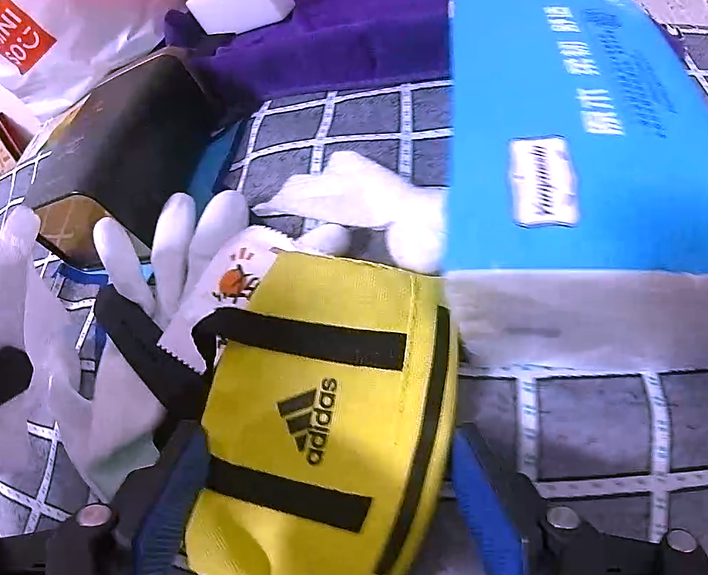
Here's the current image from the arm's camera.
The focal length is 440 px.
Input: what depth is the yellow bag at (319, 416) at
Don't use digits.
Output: Twelve centimetres
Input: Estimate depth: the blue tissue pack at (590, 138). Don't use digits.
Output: Ten centimetres
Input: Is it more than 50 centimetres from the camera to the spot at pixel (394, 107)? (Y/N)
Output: N
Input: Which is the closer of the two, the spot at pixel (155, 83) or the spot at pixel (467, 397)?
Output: The spot at pixel (467, 397)
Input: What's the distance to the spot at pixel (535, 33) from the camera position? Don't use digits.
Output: Twelve centimetres
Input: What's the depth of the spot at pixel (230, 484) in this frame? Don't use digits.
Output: Twelve centimetres
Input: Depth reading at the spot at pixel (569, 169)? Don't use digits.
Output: Nine centimetres
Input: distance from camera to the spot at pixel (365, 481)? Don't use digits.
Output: Eleven centimetres
